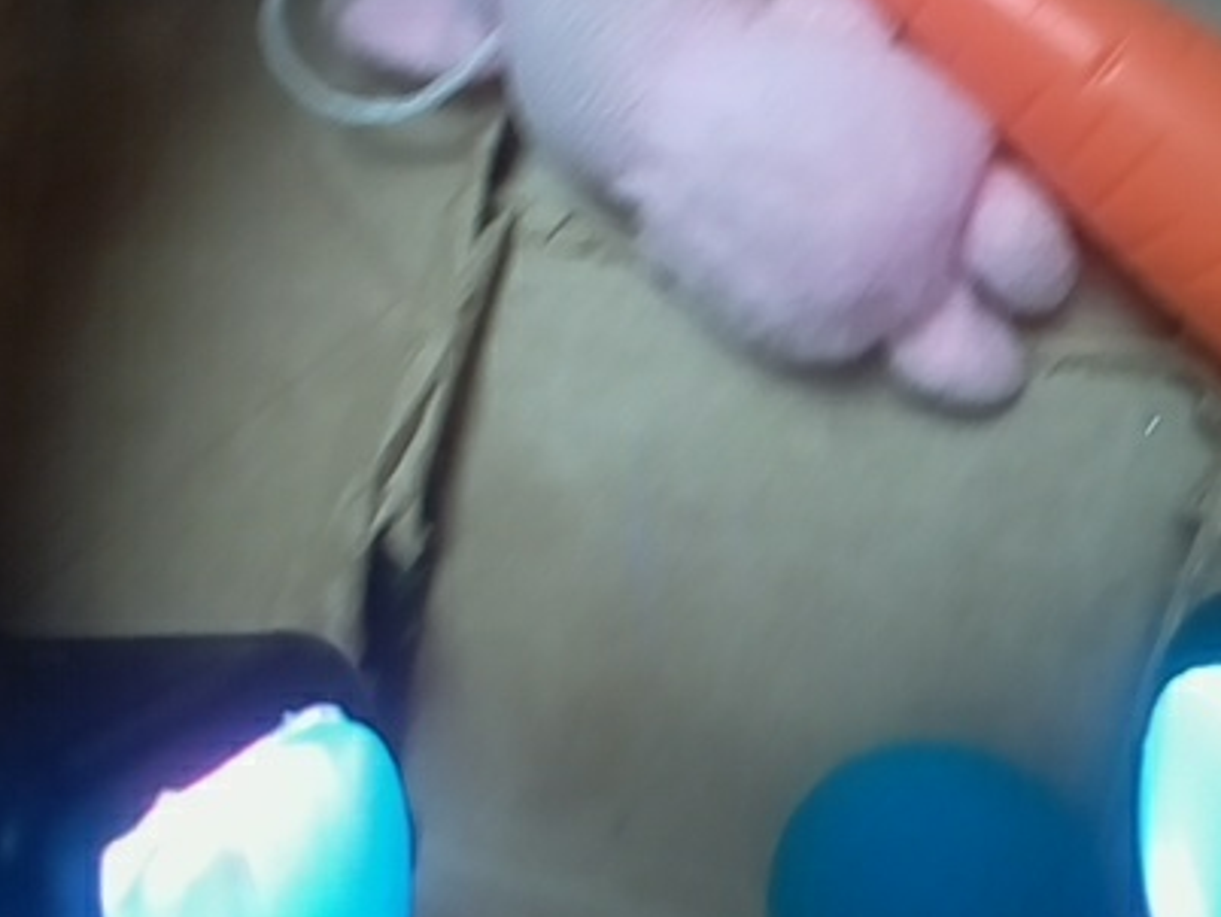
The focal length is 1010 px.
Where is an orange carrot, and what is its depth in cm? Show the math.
Location: (1146, 177)
Opposite edges: (1061, 205), (1204, 27)
Size in the image = √((1204 − 1061)² + (205 − 27)²) = 228 px
Actual size ≈ 2.4 cm
Distance = focal length × actual size / size in the image = 1010 × 2.4 / 228 = 10.6 cm
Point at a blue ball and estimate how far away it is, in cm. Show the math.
Location: (940, 900)
Opposite edges: (769, 900), (1104, 900)
Size in the image = 1104 − 769 = 335 px
Actual size ≈ 3.9 cm
Distance = focal length × actual size / size in the image = 1010 × 3.9 / 335 = 11.8 cm
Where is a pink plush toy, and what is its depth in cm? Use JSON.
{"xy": [751, 159], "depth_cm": 11.2}
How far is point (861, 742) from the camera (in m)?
0.140
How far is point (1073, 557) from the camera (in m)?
0.135
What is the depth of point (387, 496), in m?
0.145
